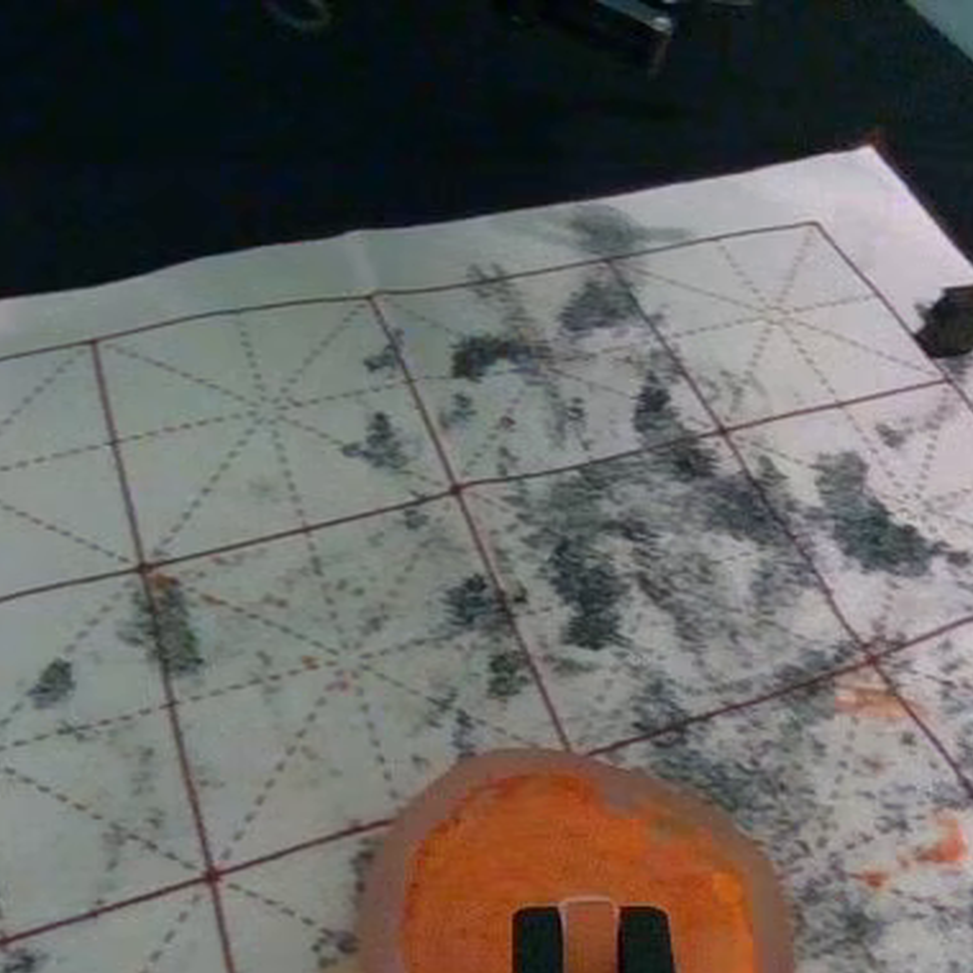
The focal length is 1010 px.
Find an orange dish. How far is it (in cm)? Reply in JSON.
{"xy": [474, 884], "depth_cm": 23.4}
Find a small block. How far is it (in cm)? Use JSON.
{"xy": [592, 971], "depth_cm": 15.0}
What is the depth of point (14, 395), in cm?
33.2
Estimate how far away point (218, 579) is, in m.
0.299
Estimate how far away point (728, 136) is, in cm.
45.7
